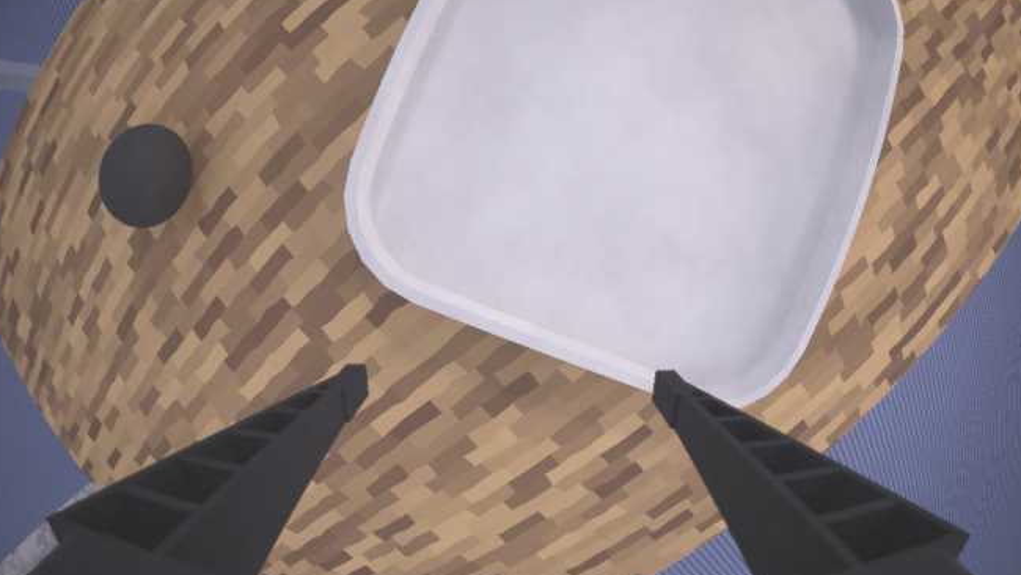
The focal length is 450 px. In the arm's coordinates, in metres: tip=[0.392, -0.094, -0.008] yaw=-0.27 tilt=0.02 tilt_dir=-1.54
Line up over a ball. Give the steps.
Ball: pixel (145, 175)
Spot straight below the gripper: (510, 326)
Gap right in the image ≈ -0.178 m
Gap up in the image ≈ 0.085 m
Image right, in the arm's axes = (cos(yaw), sin(yaw)) = (cos(-0.27), sin(-0.27)) = (0.964, -0.267)
Image up, in the arm's axes = (-sin(yaw), cos(yaw)) = (0.267, 0.964)
Move = gap right × image right + gap up × image up = -0.178 × (0.964, -0.267) + 0.085 × (0.267, 0.964) = (-0.149, 0.129) m
New position = tip + move = (0.392, -0.094) + (-0.149, 0.129) = (0.243, 0.035) m
Distance to move = √((-0.149)² + 0.129²) = 0.197 m
Already lined up (within 0.02 m)? 0.197 ≥ 0.02, so no
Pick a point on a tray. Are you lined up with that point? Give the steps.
Tray: pixel (632, 145)
Spot straight below the gripper: (510, 326)
Gap right in the image ≈ 0.056 m
Gap up in the image ≈ 0.092 m
Image right, in the arm's axes = (cos(yaw), sin(yaw)) = (cos(-0.27), sin(-0.27)) = (0.964, -0.267)
Image up, in the arm's axes = (-sin(yaw), cos(yaw)) = (0.267, 0.964)
Move = gap right × image right + gap up × image up = 0.056 × (0.964, -0.267) + 0.092 × (0.267, 0.964) = (0.079, 0.074) m
New position = tip + move = (0.392, -0.094) + (0.079, 0.074) = (0.471, -0.020) m
Distance to move = √(0.079² + 0.074²) = 0.108 m
Lined up (within 0.02 m)? 0.108 ≥ 0.02, so no
